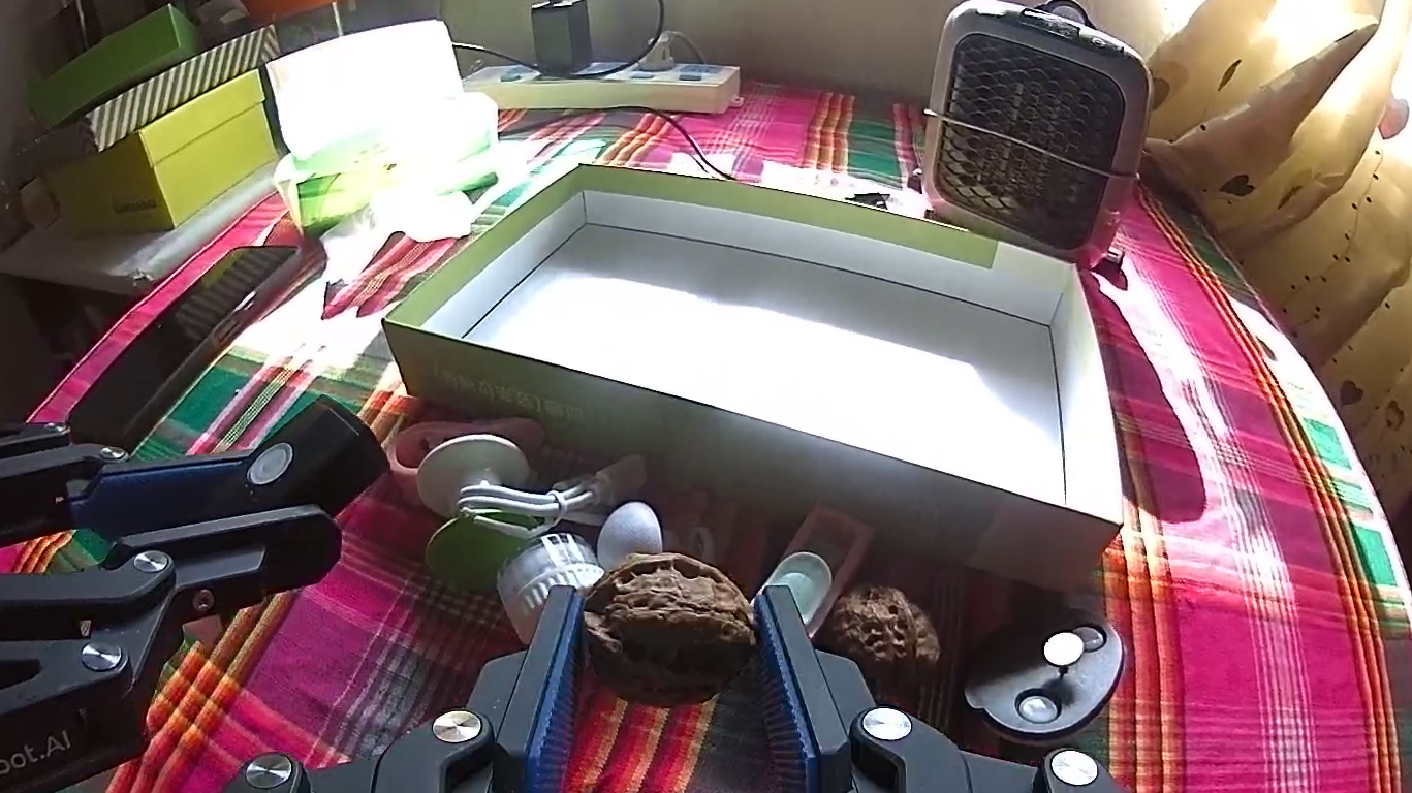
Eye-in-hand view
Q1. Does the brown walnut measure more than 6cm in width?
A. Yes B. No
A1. B

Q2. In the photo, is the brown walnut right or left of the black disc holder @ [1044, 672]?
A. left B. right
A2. A

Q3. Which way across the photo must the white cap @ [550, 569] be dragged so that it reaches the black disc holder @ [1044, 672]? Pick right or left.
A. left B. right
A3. B

